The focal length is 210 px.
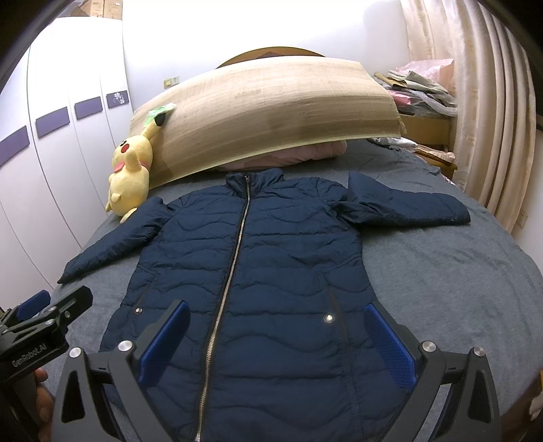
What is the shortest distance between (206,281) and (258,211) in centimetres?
21.6

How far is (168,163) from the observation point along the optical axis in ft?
2.253

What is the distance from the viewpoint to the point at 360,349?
0.213 m

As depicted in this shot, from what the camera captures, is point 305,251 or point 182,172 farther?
point 182,172

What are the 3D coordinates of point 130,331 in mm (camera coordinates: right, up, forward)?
(-233, -147, 249)

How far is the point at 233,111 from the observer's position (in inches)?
23.52

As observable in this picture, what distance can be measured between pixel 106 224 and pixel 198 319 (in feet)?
2.062

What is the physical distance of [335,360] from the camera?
207mm

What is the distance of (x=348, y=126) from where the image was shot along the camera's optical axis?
59.8 cm

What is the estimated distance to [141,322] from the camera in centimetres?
26.5

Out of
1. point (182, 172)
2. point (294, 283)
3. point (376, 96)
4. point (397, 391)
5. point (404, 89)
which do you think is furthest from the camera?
point (404, 89)

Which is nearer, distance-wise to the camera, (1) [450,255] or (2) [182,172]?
(1) [450,255]

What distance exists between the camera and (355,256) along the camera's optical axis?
0.338 m

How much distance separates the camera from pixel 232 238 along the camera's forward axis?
0.419 m

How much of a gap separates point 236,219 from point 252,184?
13.8 centimetres

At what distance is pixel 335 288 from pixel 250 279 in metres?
0.132

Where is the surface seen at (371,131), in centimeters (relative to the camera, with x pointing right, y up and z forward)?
(32.9, 37.4, 59.6)
